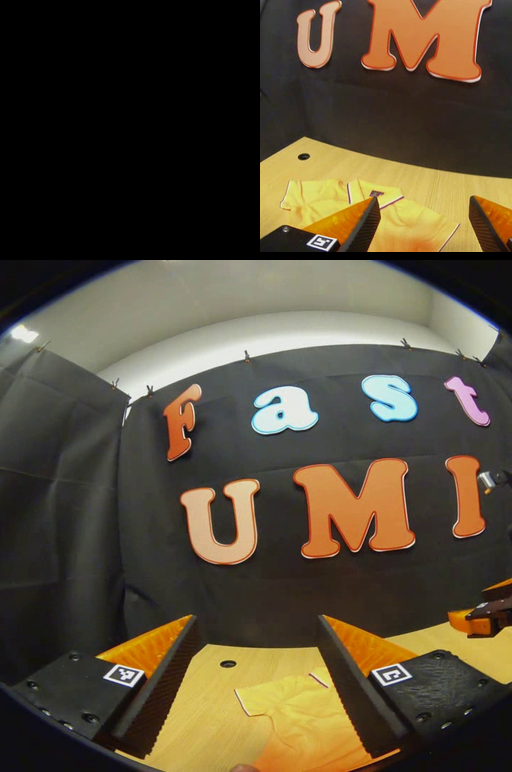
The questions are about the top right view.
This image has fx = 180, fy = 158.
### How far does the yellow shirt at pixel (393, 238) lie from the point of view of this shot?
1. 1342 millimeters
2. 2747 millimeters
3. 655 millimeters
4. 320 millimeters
4. 320 millimeters

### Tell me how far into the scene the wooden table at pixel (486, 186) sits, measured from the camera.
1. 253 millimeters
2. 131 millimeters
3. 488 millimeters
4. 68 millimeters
3. 488 millimeters

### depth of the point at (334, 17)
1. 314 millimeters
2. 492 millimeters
2. 492 millimeters

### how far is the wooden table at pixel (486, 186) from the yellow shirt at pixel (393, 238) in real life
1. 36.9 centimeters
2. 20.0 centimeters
1. 36.9 centimeters

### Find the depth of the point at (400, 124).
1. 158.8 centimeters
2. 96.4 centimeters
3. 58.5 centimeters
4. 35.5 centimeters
3. 58.5 centimeters

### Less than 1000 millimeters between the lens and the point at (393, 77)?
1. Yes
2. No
1. Yes

